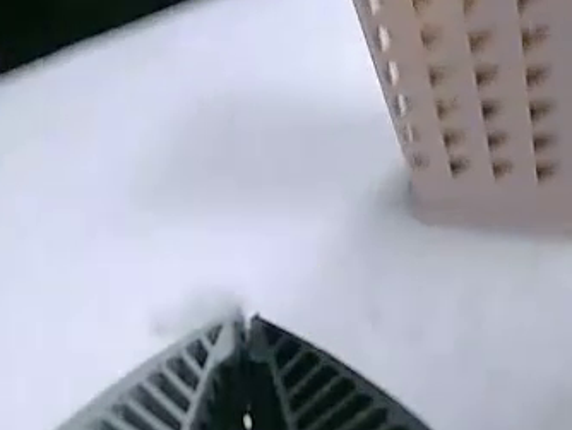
**Question:** Pixel (178, 64) and pixel (452, 232): which of them is farther from the lens?
**Answer:** pixel (178, 64)

**Question:** Which has the lower depth value, pixel (309, 2) or pixel (408, 225)?
**Answer:** pixel (408, 225)

**Question:** Identify whichever of pixel (71, 29) and pixel (281, 103) lies farther from the camera.
**Answer:** pixel (71, 29)

**Question:** Guess how far pixel (483, 292) is from the lens. Spell it out.
**Answer:** twenty-eight centimetres

**Question:** Could you work out the distance between pixel (452, 232) and pixel (178, 64)? Spell it out.
**Answer:** twenty-one centimetres

**Question:** What is the distance between pixel (483, 292) and pixel (408, 225), measured point to point? Spell it out.
**Answer:** four centimetres

